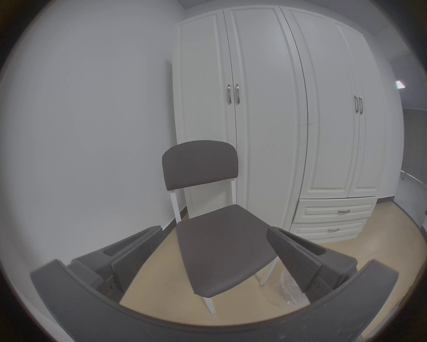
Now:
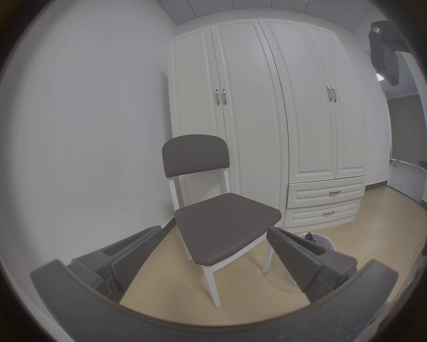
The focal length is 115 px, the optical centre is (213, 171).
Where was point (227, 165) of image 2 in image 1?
[235, 176]
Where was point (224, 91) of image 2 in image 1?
[238, 87]
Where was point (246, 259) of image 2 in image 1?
hidden
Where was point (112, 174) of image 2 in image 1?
[110, 180]
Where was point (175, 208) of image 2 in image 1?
[176, 218]
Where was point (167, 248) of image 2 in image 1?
[168, 249]
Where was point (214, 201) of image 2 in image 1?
[218, 216]
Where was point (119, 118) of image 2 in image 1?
[116, 117]
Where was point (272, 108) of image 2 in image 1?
[293, 114]
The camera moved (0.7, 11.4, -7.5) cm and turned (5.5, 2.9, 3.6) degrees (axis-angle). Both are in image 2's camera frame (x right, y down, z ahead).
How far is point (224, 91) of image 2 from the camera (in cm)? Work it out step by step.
Match in image 1: (238, 87)
Lens distortion: too large to triangulate
Estimated depth ≈ 65.7 cm
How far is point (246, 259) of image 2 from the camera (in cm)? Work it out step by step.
Match in image 1: hidden, so can't triangulate
Estimated depth ≈ 63.1 cm
